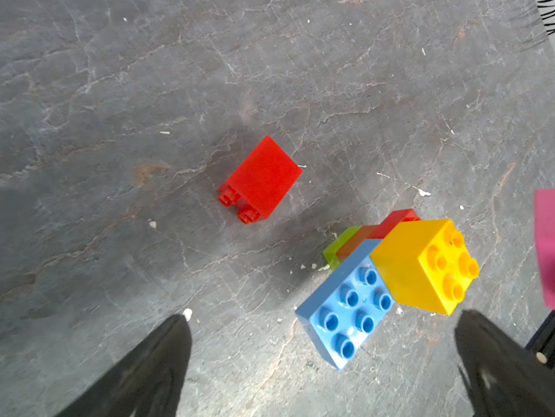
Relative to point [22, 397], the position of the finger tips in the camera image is higher.
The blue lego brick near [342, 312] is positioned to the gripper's right.
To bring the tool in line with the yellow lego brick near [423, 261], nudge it right.
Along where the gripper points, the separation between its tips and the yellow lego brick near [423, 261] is 4.4 centimetres.
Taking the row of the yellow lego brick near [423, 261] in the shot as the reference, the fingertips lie below it.
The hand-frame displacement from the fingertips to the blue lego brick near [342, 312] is 1.1 centimetres right, 4.7 centimetres down and 4.4 centimetres forward.
